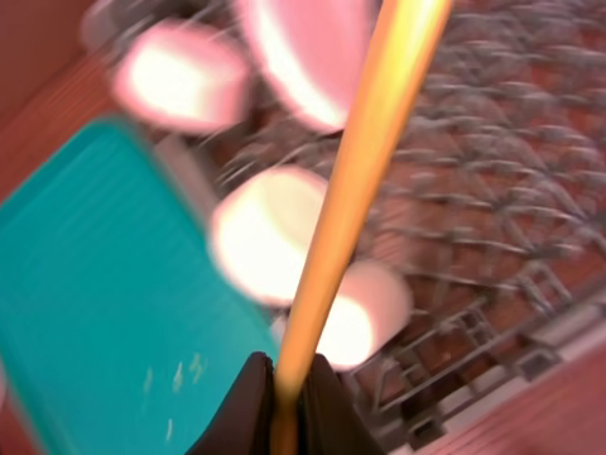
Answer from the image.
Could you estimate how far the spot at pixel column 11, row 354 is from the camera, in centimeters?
47.6 centimeters

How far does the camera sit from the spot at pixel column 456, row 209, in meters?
0.406 meters

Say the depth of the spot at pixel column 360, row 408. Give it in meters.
0.383 meters

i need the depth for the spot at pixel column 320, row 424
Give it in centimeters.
6.4 centimeters

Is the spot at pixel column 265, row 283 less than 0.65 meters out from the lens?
yes

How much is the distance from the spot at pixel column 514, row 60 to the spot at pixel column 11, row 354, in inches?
25.3 inches

